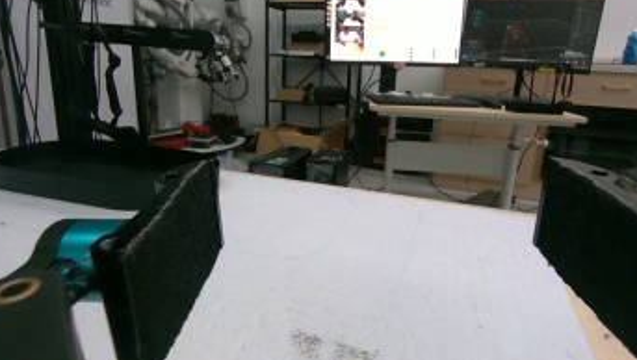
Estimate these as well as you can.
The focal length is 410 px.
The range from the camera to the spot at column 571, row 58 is 5.3 ft.
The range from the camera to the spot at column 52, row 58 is 4.5 ft.
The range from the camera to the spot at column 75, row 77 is 4.6 ft.
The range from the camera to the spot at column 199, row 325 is 0.8 ft.
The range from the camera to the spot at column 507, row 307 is 0.9 ft.
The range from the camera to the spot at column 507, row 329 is 0.8 ft.
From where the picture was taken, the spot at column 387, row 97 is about 5.3 ft away.
